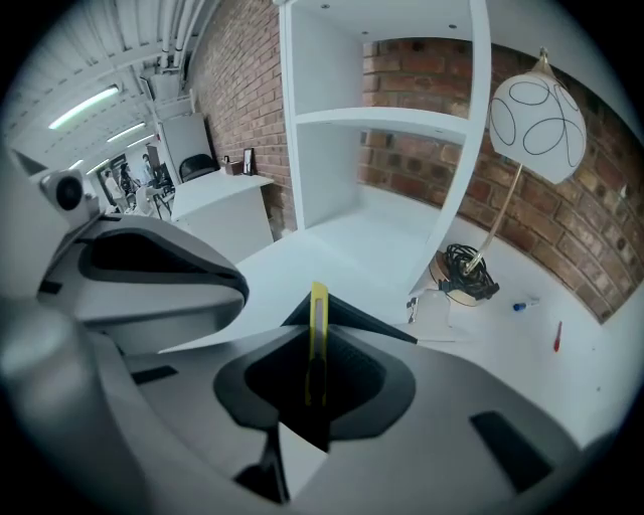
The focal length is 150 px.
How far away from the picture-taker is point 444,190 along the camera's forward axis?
1.108 feet

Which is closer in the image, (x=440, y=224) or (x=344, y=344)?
(x=344, y=344)

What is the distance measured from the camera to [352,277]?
0.895 feet

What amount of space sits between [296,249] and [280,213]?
846 mm

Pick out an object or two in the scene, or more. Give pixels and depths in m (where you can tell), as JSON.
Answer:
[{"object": "red pen", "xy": [557, 337]}, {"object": "silver binder clip", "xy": [428, 307], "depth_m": 0.185}, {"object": "round white shade", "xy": [537, 119]}, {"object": "slim yellow utility knife", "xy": [318, 337], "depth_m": 0.101}]

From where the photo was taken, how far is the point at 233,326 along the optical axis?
0.709 ft

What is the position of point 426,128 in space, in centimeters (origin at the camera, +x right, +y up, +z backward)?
(12.4, 14.5, -12.6)

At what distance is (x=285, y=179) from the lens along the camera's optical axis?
0.85 m

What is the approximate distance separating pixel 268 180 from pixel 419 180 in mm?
833

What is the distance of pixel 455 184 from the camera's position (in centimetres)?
12.2

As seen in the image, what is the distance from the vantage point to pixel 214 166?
5.224ft

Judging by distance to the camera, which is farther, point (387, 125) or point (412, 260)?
point (412, 260)

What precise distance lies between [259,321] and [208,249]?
18.7 cm

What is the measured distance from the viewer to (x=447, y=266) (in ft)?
0.82

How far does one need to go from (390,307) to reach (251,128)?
1245mm

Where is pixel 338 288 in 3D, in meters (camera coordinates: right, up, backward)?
(0.031, -0.062, -0.256)

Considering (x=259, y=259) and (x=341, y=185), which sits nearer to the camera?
(x=259, y=259)

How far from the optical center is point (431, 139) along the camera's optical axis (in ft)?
0.96
